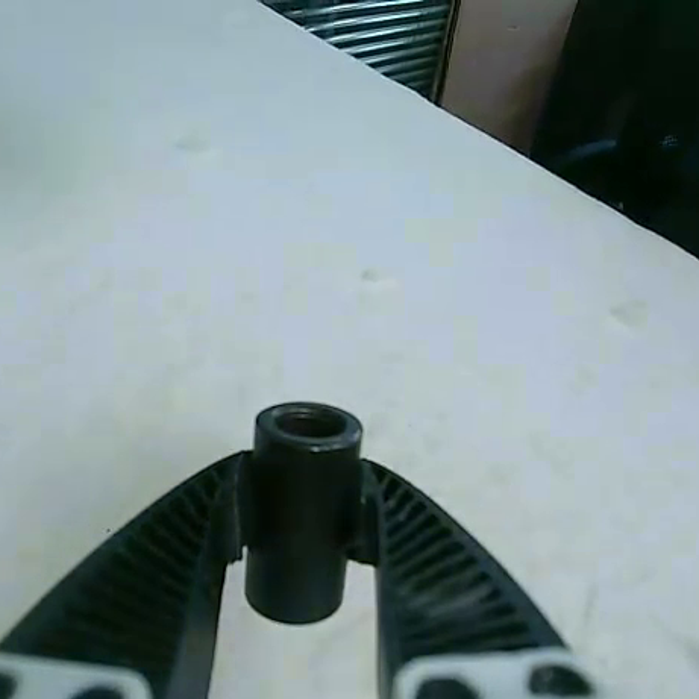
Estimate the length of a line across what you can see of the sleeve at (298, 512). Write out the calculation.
True size ≈ 4.3 cm
Edges: (284, 622), (313, 402)
Size in the image = √((313 - 284)² + (622 - 402)²) = 222 px
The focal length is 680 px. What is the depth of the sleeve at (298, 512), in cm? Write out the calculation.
Depth = focal length · true size / size in the image = 680 · 4.3 / 222 = 13.2 cm
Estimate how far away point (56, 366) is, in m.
0.266
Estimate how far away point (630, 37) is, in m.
1.379
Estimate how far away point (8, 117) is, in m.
0.385
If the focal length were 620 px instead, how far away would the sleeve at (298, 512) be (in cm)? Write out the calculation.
Depth = focal length · true size / size in the image = 620 · 4.3 / 222 = 12.0 cm
